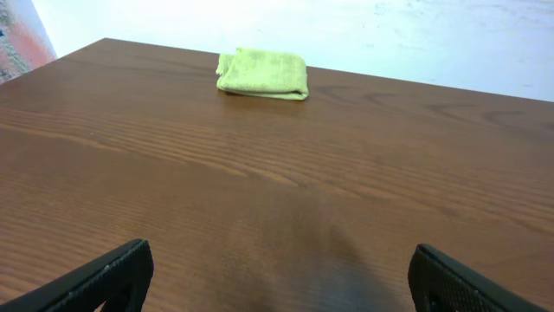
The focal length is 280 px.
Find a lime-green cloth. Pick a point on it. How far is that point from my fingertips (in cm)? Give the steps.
Where the fingertips would meet: pixel (276, 256), depth ≈ 9.5 cm
Lime-green cloth: pixel (260, 73), depth ≈ 47.3 cm
Ahead = object depth - fingertip depth = 47.3 - 9.5 = 37.8 cm
Right of the fingertips ≈ -2.9 cm
Down from the fingertips ≈ -17.4 cm
Distance = √(ahead² + right² + down²) = √(37.8² + (-2.9)² + (-17.4)²) = 41.7 cm
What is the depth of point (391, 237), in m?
0.278
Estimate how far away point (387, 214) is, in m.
0.300
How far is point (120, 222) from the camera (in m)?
0.273
